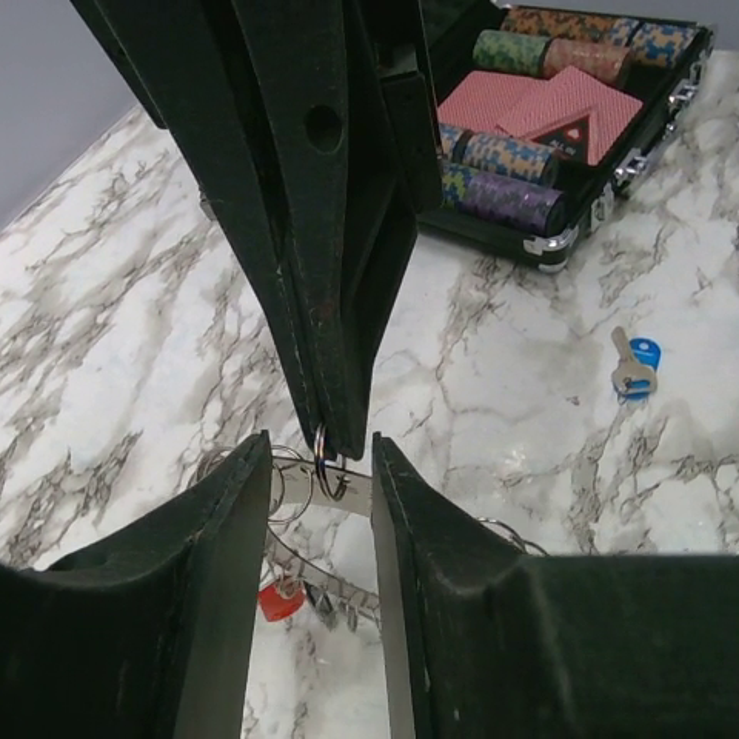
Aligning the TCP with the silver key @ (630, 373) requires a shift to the right.
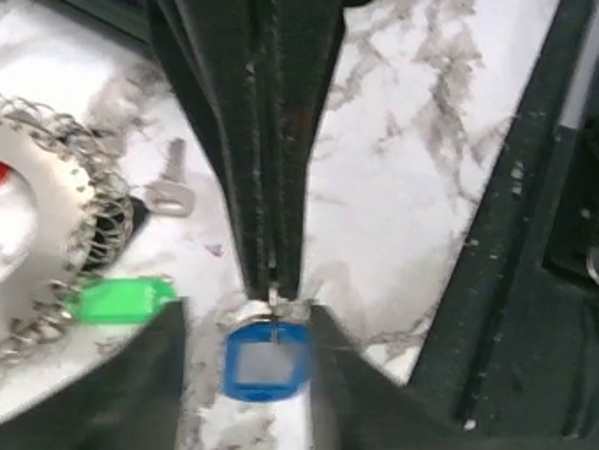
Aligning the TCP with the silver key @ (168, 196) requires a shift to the left.
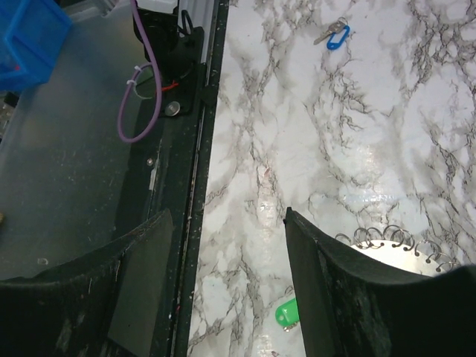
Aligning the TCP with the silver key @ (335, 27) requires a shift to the right.
